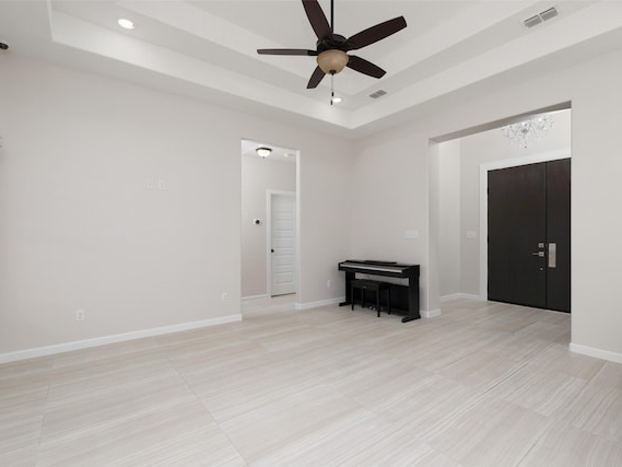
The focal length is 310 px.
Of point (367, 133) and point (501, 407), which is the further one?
point (367, 133)

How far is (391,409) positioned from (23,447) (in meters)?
2.23

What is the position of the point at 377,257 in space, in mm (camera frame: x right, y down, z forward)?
(1169, 417, 5478)

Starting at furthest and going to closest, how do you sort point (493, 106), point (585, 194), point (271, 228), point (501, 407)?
point (271, 228), point (493, 106), point (585, 194), point (501, 407)

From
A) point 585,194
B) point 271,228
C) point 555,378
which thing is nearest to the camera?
point 555,378

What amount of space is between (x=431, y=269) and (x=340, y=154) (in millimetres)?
2628

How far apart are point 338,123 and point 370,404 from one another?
13.9 feet

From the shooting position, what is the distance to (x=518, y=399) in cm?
226

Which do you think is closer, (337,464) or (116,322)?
(337,464)

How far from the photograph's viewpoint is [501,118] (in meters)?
3.81

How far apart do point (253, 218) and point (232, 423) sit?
194 inches

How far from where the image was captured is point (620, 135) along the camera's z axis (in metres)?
2.93

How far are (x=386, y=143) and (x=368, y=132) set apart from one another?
0.41m

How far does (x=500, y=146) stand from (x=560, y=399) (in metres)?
4.56

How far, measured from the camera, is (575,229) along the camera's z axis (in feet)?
10.5

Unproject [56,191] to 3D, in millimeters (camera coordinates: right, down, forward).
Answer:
(-2649, -435, 3342)

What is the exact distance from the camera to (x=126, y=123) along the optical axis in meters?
3.73

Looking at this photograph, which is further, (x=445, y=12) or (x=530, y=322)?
(x=530, y=322)

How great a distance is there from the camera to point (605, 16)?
271 cm

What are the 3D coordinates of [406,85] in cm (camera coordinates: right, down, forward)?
(132, -205, 434)

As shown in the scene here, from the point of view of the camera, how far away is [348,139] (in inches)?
234

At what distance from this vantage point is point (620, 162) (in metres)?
2.93

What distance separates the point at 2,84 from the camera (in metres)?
3.11
